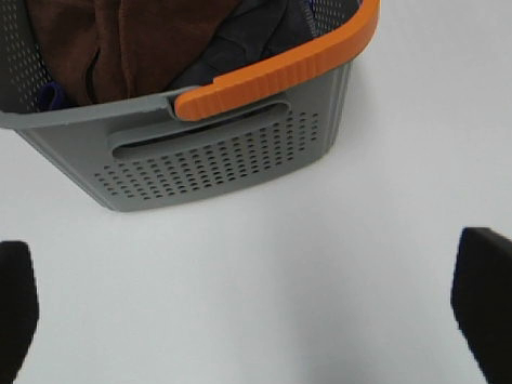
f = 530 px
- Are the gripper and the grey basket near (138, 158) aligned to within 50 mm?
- no
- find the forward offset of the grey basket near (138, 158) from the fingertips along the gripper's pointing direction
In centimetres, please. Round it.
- 23 cm
